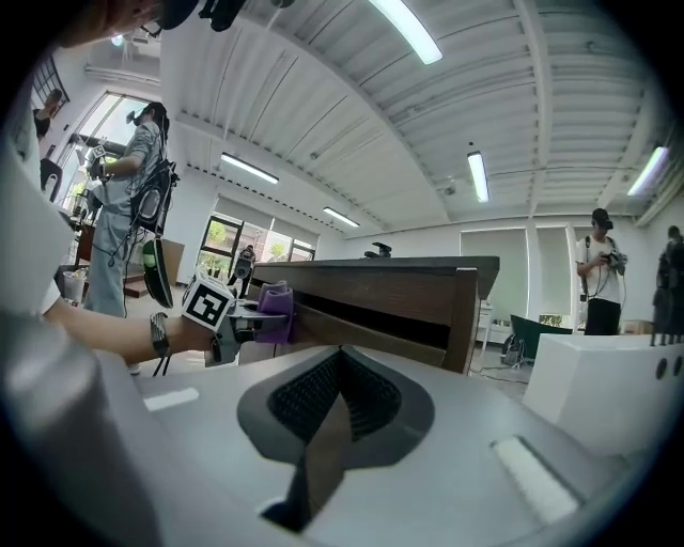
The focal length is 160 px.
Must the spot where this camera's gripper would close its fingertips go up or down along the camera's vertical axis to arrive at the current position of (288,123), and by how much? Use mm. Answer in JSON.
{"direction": "up", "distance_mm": 2172}

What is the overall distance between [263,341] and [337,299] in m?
0.181

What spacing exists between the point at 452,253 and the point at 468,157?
8.154ft

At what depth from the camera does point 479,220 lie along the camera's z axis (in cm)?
300.1

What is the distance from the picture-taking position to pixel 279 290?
315 millimetres

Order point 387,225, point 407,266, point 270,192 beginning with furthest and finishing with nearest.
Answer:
point 387,225 > point 270,192 > point 407,266

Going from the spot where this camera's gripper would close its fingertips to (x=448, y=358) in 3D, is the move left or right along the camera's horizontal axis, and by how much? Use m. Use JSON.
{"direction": "right", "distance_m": 0.103}

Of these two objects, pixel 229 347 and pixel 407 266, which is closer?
pixel 407 266

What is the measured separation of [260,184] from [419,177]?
3.674m

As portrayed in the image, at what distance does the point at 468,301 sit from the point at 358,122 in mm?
2572

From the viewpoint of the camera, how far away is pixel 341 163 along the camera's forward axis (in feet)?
8.625

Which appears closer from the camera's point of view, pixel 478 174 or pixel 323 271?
pixel 323 271

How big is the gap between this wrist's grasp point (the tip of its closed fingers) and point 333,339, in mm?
138

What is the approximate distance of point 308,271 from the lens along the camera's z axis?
1.062ft

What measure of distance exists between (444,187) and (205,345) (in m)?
3.647

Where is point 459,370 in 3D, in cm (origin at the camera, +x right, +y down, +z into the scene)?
(10.3, 9.2, 10.9)

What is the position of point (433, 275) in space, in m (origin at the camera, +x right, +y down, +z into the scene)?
(0.092, 0.009, 0.151)

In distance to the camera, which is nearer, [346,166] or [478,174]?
[478,174]

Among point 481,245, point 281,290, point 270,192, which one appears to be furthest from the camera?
point 270,192

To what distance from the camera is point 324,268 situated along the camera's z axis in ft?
0.940

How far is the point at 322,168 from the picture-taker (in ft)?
9.236

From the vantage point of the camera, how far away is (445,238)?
143.81 inches

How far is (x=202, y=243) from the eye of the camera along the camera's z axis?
340.5 cm

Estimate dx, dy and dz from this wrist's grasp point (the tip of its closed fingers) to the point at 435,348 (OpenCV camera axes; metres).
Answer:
(0.095, 0.025, 0.024)

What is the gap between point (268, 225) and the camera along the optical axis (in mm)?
4519

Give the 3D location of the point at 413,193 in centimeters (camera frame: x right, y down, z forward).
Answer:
(148.0, -152.1, 306.0)

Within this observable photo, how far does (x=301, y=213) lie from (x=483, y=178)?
15.468ft
